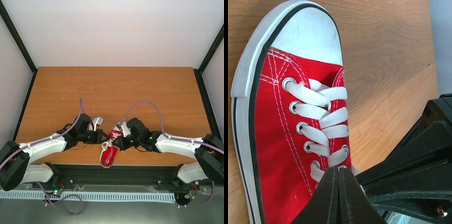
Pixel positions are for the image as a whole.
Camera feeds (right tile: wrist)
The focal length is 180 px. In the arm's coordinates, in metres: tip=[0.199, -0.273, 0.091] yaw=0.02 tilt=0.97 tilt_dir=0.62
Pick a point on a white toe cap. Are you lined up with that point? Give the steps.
White toe cap: pixel (309, 38)
Spot straight below the gripper: (283, 164)
Offset right in the image ≈ 0.009 m
Offset up in the image ≈ 0.090 m
Image right, in the arm's axes = (cos(yaw), sin(yaw)) = (cos(0.02), sin(0.02)) = (1.000, 0.020)
Image up, in the arm's axes = (-sin(yaw), cos(yaw)) = (-0.020, 1.000)
Move = offset right * image right + offset up * image up = 0.009 * (1.000, 0.020) + 0.090 * (-0.020, 1.000) = (0.007, 0.090) m
Target = tip + move = (0.199, -0.273) + (0.007, 0.090) = (0.206, -0.183) m
Length of the move = sqrt(0.007^2 + 0.090^2) = 0.090 m
Lined up (within 0.02 m)? 0.090 >= 0.02, so no
